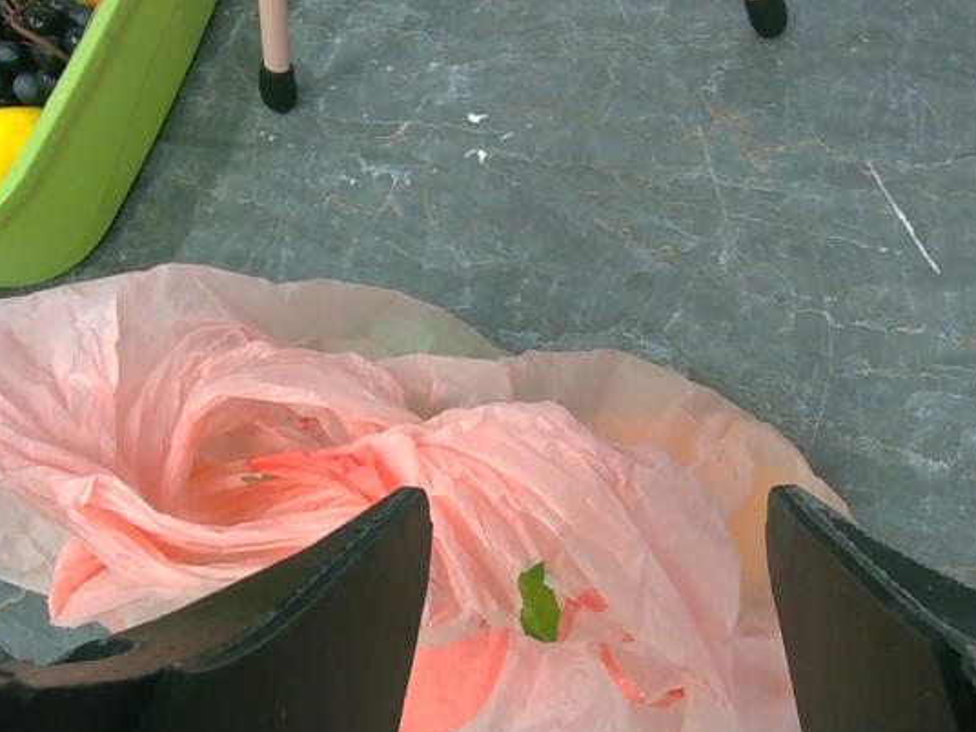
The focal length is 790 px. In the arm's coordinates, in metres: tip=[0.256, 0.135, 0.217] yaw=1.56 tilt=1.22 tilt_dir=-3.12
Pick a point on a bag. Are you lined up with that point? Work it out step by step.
Bag: pixel (144, 425)
Spot straight below the gripper: (621, 544)
Error right in the image ≈ -0.128 m
Error up in the image ≈ 0.033 m
Image right, in the arm's axes = (cos(yaw), sin(yaw)) = (cos(1.56), sin(1.56)) = (0.011, 1.000)
Image up, in the arm's axes = (-sin(yaw), cos(yaw)) = (-1.000, 0.011)
Move = error right × image right + error up × image up = -0.128 × (0.011, 1.000) + 0.033 × (-1.000, 0.011) = (-0.034, -0.128) m
Goal = tip + move = (0.256, 0.135) + (-0.034, -0.128) = (0.222, 0.007) m
Length of the move = √((-0.034)² + (-0.128)²) = 0.132 m
Lined up (within 0.02 m)? 0.132 ≥ 0.02, so no
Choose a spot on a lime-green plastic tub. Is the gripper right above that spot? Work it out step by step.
Lime-green plastic tub: pixel (31, 233)
Spot straight below the gripper: (621, 544)
Error right in the image ≈ -0.294 m
Error up in the image ≈ 0.173 m
Image right, in the arm's axes = (cos(yaw), sin(yaw)) = (cos(1.56), sin(1.56)) = (0.011, 1.000)
Image up, in the arm's axes = (-sin(yaw), cos(yaw)) = (-1.000, 0.011)
Move = error right × image right + error up × image up = -0.294 × (0.011, 1.000) + 0.173 × (-1.000, 0.011) = (-0.176, -0.292) m
Goal = tip + move = (0.256, 0.135) + (-0.176, -0.292) = (0.080, -0.157) m
Length of the move = √((-0.176)² + (-0.292)²) = 0.341 m
Lined up (within 0.02 m)? 0.341 ≥ 0.02, so no
